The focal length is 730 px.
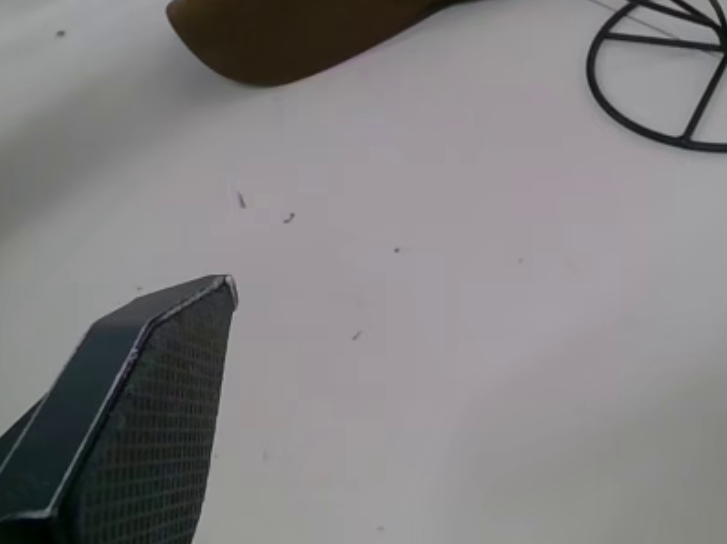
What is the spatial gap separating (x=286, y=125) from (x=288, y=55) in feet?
0.160

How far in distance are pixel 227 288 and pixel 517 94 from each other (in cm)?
27.3

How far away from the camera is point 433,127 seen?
345 millimetres

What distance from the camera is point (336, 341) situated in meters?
0.279

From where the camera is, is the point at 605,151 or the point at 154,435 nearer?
the point at 154,435

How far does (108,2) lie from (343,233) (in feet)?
1.061

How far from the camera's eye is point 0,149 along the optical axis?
17.29 inches

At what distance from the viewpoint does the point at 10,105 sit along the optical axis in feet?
1.541

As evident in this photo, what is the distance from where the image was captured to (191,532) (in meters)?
0.085

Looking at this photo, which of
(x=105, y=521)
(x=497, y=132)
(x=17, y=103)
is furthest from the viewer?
(x=17, y=103)

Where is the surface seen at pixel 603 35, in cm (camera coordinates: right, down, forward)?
(11.8, -11.6, 34.8)

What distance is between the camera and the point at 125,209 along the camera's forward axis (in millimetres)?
369

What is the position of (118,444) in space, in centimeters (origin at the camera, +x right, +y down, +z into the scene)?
(-2.2, 1.5, 6.5)

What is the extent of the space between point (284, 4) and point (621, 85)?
0.622 ft

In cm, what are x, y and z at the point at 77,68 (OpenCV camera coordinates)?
(-18.8, -13.4, 47.3)

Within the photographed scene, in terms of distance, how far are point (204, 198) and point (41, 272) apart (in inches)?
3.48

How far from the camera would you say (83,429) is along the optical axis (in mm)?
63

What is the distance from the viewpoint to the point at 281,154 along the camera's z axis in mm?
365

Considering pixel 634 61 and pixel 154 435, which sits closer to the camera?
pixel 154 435

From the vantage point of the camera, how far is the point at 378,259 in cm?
30.1

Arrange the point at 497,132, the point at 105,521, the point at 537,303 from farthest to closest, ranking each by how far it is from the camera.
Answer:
the point at 497,132 → the point at 537,303 → the point at 105,521

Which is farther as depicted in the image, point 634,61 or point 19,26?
point 19,26

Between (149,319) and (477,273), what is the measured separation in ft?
0.705
